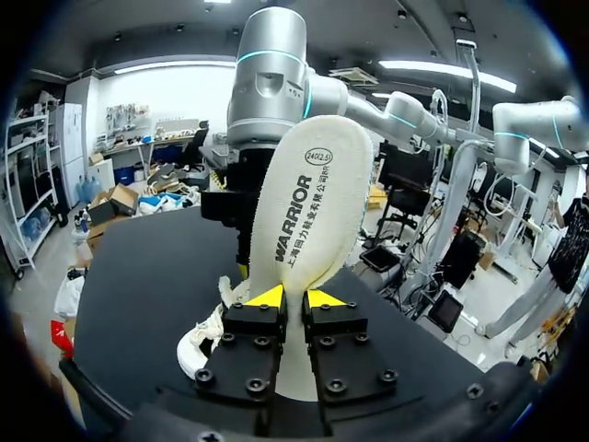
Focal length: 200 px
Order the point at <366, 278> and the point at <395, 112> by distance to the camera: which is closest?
point at <395, 112>
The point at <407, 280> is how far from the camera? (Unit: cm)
109.3
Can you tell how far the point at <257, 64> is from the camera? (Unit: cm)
17.4
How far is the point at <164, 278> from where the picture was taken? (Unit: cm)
35.2
